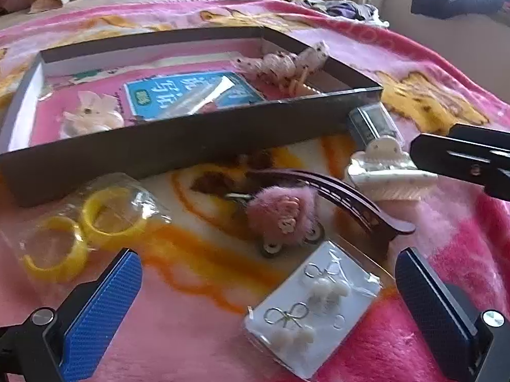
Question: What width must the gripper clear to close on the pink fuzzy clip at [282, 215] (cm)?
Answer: Roughly 3.5 cm

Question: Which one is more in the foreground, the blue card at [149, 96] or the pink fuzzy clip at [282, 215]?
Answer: The pink fuzzy clip

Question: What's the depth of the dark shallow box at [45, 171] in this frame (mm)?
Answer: Roughly 145 mm

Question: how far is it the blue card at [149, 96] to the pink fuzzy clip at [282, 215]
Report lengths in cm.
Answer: Roughly 18.4 cm

